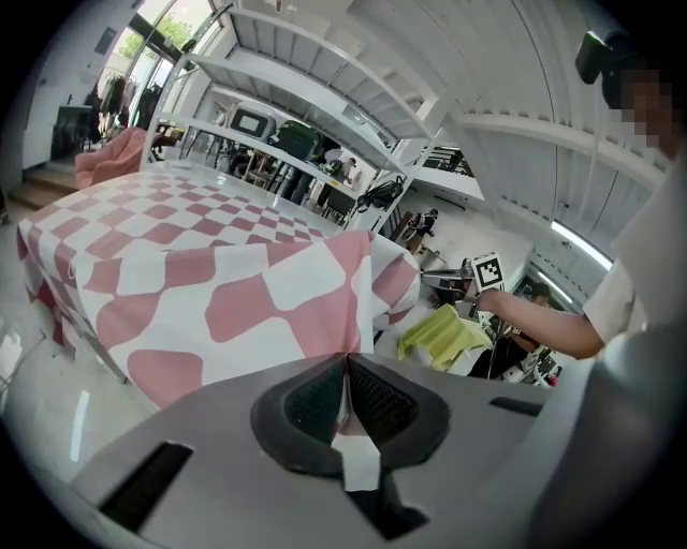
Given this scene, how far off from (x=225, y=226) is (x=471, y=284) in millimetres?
612

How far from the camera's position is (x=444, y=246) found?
4241 mm

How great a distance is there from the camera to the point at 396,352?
1.577 m

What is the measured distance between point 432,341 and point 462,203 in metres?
4.619

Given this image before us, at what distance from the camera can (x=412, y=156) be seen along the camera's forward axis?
154.8 cm

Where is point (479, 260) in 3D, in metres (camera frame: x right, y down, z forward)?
(0.293, -0.029, 0.293)

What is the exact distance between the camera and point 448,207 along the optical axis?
4242mm

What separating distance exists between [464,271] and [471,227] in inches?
189.80

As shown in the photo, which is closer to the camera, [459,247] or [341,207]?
[341,207]

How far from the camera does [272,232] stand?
483 millimetres

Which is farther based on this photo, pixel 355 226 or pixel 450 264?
pixel 450 264

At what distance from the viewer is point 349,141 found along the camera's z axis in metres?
1.252

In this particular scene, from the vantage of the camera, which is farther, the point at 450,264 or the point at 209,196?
the point at 450,264

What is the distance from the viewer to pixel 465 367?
6.475 ft

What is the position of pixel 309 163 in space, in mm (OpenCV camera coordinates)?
(-263, -828, 1069)

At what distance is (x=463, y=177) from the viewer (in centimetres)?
309.5

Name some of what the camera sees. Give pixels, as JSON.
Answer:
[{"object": "table", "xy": [107, 360]}]

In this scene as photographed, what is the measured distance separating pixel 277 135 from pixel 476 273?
4.369ft
